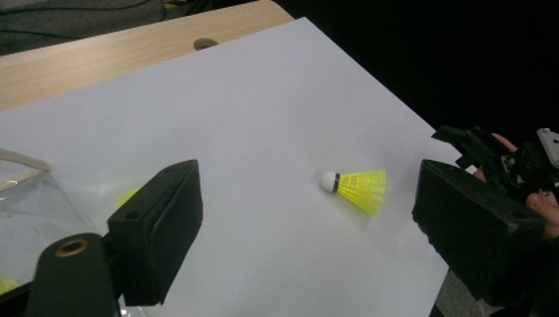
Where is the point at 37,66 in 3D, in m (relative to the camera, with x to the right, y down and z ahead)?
(-0.316, -0.119, 0.370)

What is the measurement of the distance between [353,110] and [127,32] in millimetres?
400

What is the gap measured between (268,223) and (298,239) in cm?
4.2

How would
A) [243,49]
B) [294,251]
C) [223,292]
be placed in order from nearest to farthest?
[223,292] < [294,251] < [243,49]

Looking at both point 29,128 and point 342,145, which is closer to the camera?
point 29,128

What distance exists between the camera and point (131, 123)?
1.144ft

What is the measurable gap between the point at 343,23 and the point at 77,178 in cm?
92.6

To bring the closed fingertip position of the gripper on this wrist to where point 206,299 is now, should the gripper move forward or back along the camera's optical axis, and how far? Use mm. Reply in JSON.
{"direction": "forward", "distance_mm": 165}

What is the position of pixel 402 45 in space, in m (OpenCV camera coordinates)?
(0.370, -0.335, 0.847)

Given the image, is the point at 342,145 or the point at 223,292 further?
the point at 342,145

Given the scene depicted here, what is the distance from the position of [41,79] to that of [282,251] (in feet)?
1.227

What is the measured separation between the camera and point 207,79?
43.1cm

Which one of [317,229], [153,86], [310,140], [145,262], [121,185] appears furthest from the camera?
[310,140]

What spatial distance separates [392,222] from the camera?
40.7 centimetres

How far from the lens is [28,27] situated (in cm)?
116.8

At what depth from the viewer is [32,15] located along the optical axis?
1.203 metres

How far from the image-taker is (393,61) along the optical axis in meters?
0.888

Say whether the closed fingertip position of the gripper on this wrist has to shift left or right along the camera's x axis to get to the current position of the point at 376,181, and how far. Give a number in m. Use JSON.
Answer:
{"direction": "right", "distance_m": 0.115}

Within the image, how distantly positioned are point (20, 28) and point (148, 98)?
4.113 ft

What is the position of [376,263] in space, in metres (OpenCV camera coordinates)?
(0.125, 0.135, 0.364)

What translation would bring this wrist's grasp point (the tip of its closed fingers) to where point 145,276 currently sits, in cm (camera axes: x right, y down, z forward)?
(-4.1, 2.1, -4.7)

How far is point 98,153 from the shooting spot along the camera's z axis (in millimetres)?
316

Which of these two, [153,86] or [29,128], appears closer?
[29,128]

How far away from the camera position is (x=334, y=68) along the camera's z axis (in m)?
0.561

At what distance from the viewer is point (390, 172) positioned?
46.0 centimetres

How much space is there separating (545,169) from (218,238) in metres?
0.380

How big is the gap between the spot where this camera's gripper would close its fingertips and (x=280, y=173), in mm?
274
